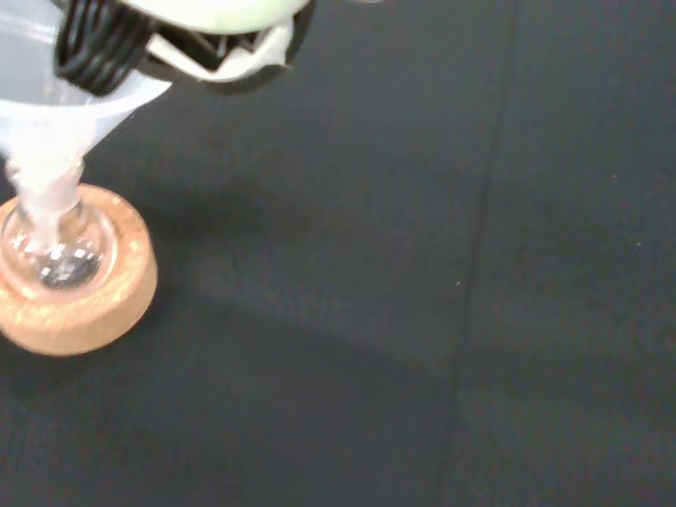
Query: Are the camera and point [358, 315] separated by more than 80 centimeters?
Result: no
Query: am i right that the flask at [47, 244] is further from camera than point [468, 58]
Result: no
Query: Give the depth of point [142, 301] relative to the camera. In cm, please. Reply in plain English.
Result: It's 31.5 centimeters away.
